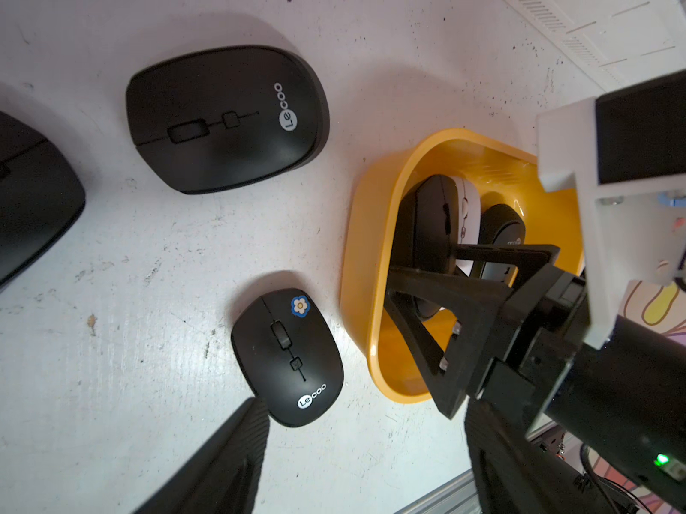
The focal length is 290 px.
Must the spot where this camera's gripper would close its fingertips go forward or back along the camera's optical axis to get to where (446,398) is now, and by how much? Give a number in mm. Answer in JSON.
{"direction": "forward", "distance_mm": 49}

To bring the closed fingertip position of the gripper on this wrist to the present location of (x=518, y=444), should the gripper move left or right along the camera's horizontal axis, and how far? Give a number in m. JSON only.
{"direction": "right", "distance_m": 0.036}

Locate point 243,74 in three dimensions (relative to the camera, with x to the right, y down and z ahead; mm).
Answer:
(-46, -81, 138)

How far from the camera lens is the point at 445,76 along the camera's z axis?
221 millimetres

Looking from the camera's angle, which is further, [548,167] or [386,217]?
[386,217]

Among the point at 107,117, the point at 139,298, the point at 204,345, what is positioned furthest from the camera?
the point at 204,345

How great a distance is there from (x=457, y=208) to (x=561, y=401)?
13.4cm

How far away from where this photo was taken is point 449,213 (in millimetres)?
211

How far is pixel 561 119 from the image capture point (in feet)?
0.372

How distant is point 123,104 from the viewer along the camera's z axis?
14.3cm

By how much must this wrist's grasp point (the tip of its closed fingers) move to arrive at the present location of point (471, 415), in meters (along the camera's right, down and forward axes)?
(0.034, -0.001, -0.005)

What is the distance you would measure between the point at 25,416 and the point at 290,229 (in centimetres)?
15.4

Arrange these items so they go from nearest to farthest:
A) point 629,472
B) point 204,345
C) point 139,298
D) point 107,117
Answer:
point 629,472 < point 107,117 < point 139,298 < point 204,345

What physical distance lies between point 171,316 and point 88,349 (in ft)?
0.123

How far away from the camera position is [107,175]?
14.6cm

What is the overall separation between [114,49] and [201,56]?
0.040 meters

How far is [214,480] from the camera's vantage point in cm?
7.1

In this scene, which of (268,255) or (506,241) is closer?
(268,255)

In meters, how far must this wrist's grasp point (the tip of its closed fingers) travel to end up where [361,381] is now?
0.164

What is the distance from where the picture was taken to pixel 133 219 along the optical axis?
0.154 meters

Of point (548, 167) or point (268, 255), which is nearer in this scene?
point (548, 167)

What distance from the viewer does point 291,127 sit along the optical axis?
150 mm

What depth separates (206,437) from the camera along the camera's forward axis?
0.198 m

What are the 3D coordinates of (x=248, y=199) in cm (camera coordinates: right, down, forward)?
(-5.5, -3.2, 17.7)

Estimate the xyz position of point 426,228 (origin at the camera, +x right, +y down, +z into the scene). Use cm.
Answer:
(6.0, -1.9, 20.1)

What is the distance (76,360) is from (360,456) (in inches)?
8.95

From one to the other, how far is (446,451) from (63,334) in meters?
0.371
